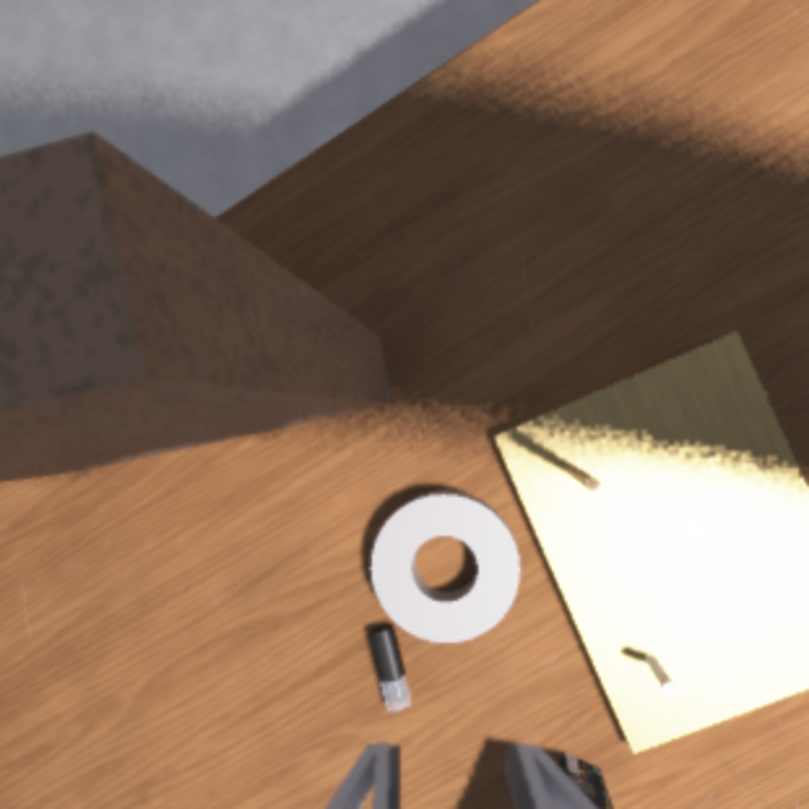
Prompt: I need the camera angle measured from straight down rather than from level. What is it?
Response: 7 deg

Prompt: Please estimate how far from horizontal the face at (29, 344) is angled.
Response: 0 deg

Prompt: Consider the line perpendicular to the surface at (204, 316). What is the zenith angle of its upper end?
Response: 90 deg

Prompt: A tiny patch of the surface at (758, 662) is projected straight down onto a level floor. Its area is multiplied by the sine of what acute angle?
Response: 90 deg

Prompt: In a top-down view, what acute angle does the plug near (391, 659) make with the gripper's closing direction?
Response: 75 deg

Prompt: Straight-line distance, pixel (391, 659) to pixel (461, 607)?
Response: 46 mm

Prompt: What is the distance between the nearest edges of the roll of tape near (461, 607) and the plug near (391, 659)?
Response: 7 mm

